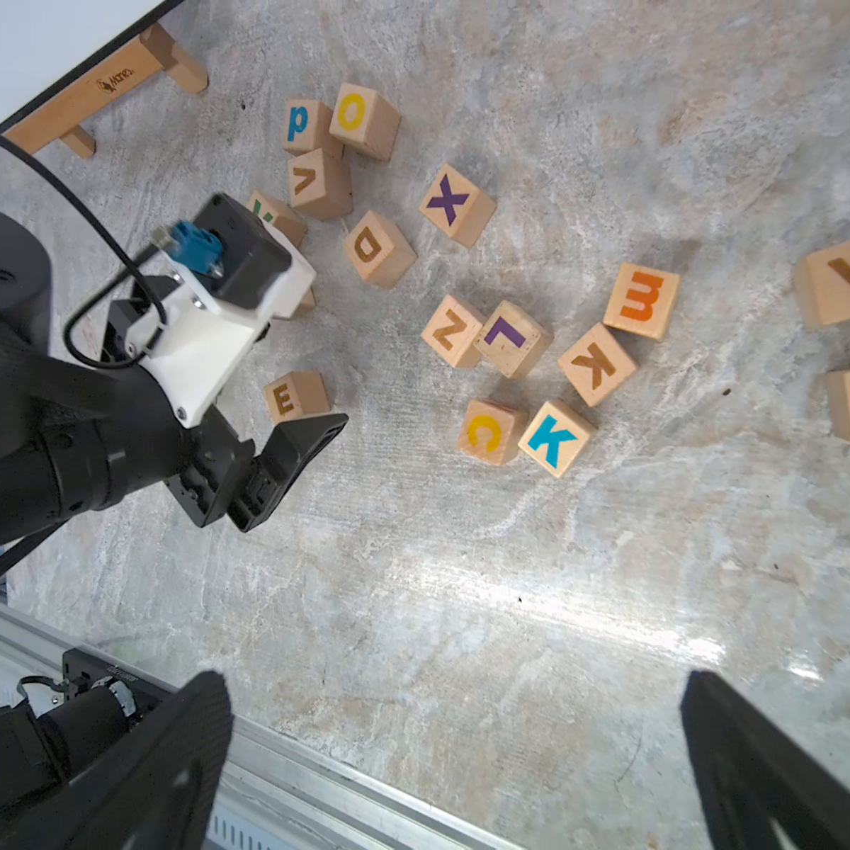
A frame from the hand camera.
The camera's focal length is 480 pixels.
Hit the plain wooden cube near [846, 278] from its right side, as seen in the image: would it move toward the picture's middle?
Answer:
yes
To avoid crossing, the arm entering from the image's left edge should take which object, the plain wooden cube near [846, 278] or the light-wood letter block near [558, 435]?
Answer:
the light-wood letter block
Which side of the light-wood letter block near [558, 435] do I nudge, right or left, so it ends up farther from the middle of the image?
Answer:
left
